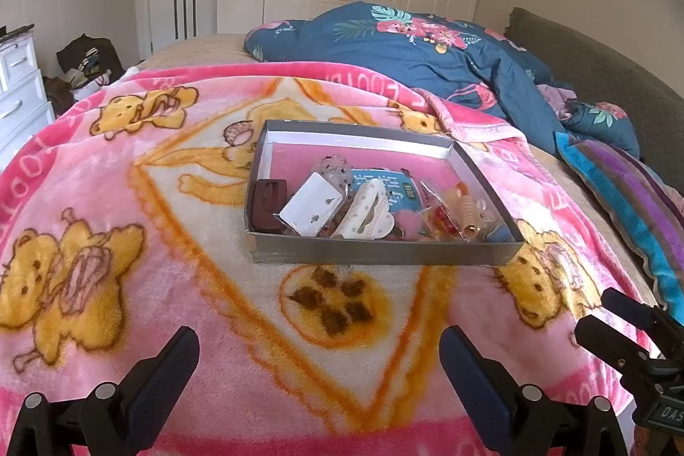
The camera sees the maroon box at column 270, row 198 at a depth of 30 cm.
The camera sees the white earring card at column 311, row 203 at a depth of 28 cm.
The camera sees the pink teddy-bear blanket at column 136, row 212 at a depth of 29 cm.
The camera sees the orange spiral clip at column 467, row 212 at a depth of 29 cm.
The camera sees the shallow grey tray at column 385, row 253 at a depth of 27 cm.
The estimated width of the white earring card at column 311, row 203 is 4 cm.
